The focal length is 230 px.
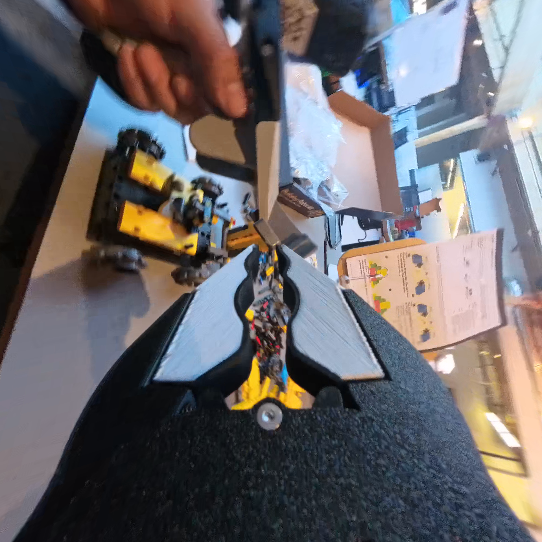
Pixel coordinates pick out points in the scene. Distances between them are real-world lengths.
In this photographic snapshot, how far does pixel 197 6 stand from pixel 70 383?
0.864 ft

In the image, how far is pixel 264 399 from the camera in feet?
1.153

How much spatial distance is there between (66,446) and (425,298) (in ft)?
2.286

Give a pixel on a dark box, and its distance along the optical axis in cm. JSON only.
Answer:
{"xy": [302, 202], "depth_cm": 47.8}

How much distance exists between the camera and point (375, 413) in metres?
0.056

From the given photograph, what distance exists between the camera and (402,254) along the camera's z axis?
1.887 ft

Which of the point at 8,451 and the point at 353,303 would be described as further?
the point at 8,451

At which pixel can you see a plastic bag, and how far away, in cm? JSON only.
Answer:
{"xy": [314, 141], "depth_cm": 53.1}

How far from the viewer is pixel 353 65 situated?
192mm

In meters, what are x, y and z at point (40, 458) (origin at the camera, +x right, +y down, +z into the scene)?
(-0.157, 0.128, 0.155)

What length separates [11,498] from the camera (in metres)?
0.143

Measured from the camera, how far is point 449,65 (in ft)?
8.040

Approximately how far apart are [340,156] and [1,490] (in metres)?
0.762

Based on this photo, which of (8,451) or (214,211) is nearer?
(8,451)

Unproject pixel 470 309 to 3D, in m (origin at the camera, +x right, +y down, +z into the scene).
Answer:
(0.544, 0.106, 0.620)

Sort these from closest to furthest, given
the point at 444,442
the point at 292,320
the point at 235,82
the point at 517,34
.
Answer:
1. the point at 444,442
2. the point at 292,320
3. the point at 235,82
4. the point at 517,34

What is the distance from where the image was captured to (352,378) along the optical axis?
0.064 metres

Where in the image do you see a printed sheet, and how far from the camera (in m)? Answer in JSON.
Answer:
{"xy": [425, 293], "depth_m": 0.588}

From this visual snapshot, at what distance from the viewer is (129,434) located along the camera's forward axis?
52 millimetres
